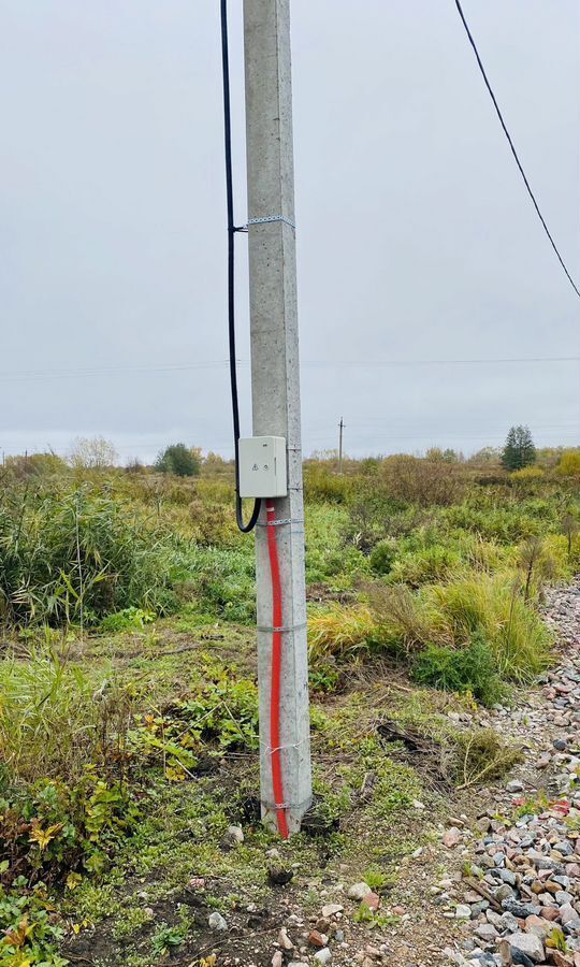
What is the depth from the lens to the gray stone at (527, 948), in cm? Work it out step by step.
Edges: (505, 938), (545, 953)
Actual span across the view ~ 12.9 cm
Span in the image = sqrt((545 - 505)**2 + (953 - 938)**2) = 43 px
Focal length ~ 670 px
Distance = focal length * actual span / span in the image = 670 * 12.9 / 43 = 201.0 cm
